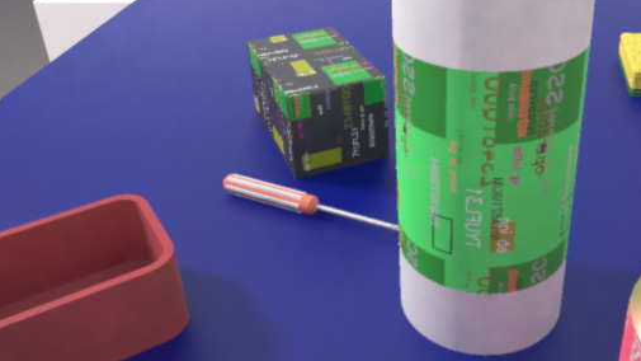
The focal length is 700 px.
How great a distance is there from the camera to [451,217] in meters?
0.316

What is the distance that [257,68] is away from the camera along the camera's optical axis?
554 mm

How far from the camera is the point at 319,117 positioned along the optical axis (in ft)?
1.606

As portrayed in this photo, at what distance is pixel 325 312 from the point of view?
1.283 ft

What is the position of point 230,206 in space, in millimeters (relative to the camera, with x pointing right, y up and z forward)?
(-61, -17, 487)

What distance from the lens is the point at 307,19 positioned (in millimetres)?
803

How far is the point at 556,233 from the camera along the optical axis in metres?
0.325

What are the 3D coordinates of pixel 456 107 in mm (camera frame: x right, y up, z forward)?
(56, 30, 285)

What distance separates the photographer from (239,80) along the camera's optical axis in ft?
2.191

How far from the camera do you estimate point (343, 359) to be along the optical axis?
0.361m

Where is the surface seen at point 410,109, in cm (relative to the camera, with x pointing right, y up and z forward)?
(4.0, 3.1, 30.6)

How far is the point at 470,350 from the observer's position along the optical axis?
1.160 feet
